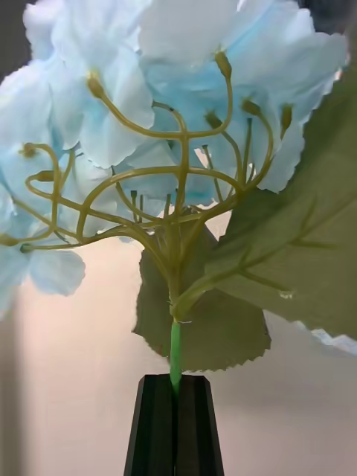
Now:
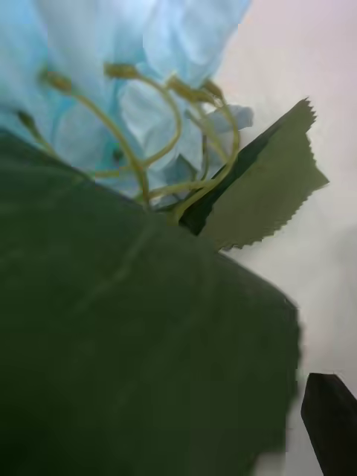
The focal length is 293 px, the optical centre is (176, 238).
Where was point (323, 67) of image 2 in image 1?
out of view
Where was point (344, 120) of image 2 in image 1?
out of view
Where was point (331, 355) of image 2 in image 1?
out of view
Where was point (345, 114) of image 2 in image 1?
out of view
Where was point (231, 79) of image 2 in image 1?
out of view
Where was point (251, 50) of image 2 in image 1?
out of view
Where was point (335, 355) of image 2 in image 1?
out of view
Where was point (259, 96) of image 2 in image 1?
out of view
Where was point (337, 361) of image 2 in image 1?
out of view
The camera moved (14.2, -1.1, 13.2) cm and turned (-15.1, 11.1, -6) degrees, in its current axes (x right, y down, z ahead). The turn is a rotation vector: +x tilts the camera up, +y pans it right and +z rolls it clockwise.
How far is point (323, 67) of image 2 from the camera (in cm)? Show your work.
Same point in image 1: out of view, so can't triangulate
Estimated depth ≈ 19.9 cm
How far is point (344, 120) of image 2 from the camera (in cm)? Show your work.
Same point in image 1: out of view, so can't triangulate
Estimated depth ≈ 19.0 cm
